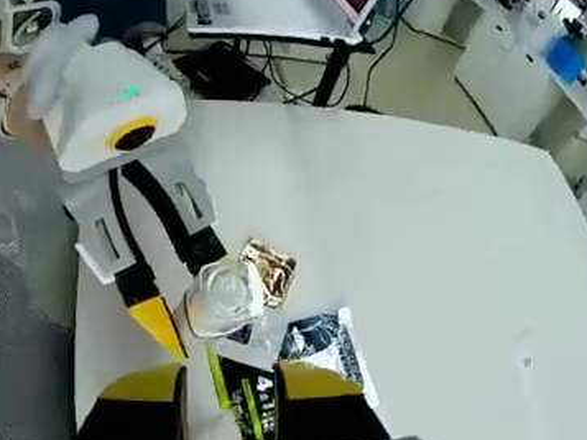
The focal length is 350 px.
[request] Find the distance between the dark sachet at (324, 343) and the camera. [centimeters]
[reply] 34.5 centimetres
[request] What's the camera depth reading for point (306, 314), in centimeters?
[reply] 36.0 centimetres
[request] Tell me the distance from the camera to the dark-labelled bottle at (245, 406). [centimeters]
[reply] 28.7 centimetres
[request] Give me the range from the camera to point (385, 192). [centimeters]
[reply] 49.8 centimetres
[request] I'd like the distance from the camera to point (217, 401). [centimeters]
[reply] 28.4 centimetres
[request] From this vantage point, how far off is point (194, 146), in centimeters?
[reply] 44.0 centimetres
